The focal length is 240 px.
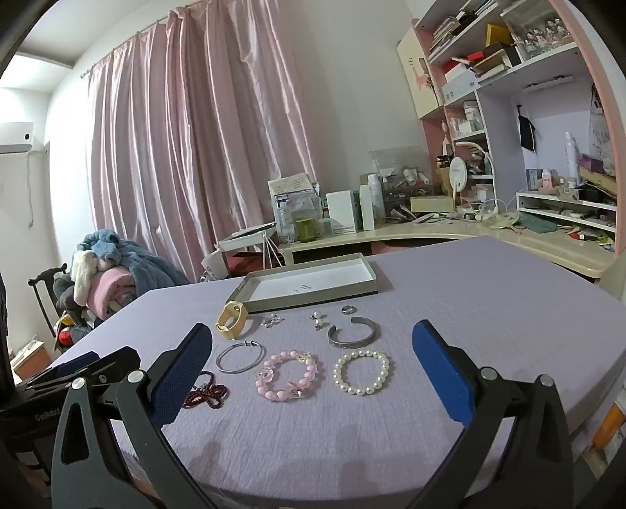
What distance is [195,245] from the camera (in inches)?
51.75

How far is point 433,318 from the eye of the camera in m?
0.312

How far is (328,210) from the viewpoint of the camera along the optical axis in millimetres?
1086

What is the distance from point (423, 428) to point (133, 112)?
1.950m

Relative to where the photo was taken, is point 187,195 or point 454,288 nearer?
point 454,288

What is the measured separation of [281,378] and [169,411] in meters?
0.224

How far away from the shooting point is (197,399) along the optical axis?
234 mm

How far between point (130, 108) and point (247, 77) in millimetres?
879

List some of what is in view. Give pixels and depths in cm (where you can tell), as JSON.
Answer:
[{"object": "empty tray", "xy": [309, 288]}, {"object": "purple tabletop", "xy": [489, 298], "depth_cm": 31.3}, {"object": "whole pearl bracelet", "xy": [362, 372]}, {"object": "pink bead bracelet", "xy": [289, 376]}]

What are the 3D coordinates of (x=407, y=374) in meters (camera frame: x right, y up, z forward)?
(0.104, -0.131, 0.226)

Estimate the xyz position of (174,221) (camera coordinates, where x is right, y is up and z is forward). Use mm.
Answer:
(-827, 199, 1273)

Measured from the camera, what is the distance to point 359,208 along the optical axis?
3.446 feet

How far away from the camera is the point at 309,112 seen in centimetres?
120.1

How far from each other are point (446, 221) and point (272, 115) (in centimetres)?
106.5

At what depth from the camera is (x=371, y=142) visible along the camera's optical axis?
1253mm

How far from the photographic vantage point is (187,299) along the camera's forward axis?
584 millimetres

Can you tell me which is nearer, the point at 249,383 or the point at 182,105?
the point at 249,383

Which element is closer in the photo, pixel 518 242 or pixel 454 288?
pixel 454 288
